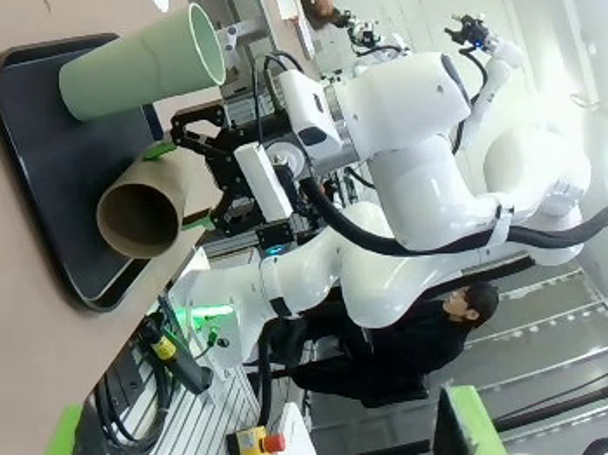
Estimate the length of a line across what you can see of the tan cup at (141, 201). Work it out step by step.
Actual span ~ 10.3 cm
Endpoints: (141, 160), (141, 257)
Span in the image = 257 - 160 = 97 px
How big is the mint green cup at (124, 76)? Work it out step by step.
Actual span ~ 17.3 cm
Endpoints: (65, 100), (218, 39)
Span in the image = sqrt((218 - 65)**2 + (100 - 39)**2) = 165 px
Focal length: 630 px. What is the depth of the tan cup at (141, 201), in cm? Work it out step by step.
Depth = focal length * actual span / span in the image = 630 * 10.3 / 97 = 66.9 cm
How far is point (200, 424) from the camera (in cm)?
103.8
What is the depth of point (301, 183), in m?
0.608
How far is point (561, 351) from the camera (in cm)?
392.9
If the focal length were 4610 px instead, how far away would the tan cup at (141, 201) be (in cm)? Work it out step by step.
Depth = focal length * actual span / span in the image = 4610 * 10.3 / 97 = 489.5 cm
